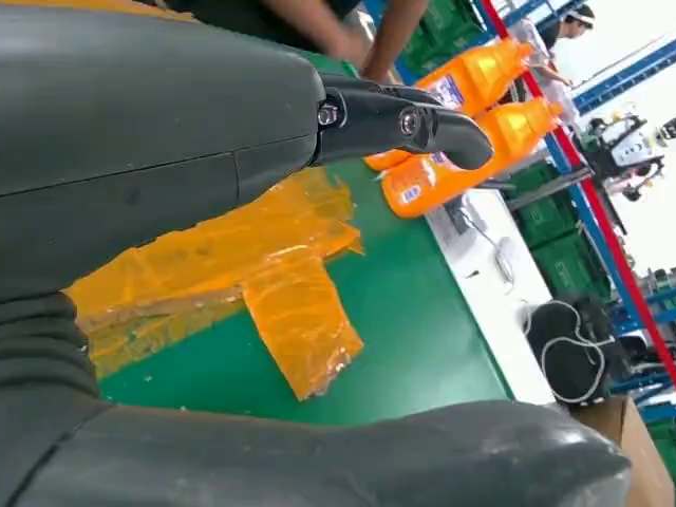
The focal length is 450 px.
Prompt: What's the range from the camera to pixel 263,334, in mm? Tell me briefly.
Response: The depth of pixel 263,334 is 443 millimetres.

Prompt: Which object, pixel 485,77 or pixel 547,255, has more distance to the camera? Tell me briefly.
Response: Ranking pixel 485,77 and pixel 547,255 by depth, the farther comes out as pixel 547,255.

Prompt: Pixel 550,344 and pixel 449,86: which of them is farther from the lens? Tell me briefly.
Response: Checking pixel 550,344 against pixel 449,86, the farther from the camera turns out to be pixel 550,344.

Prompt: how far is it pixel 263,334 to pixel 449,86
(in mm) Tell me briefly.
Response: The distance of pixel 263,334 from pixel 449,86 is about 435 millimetres.

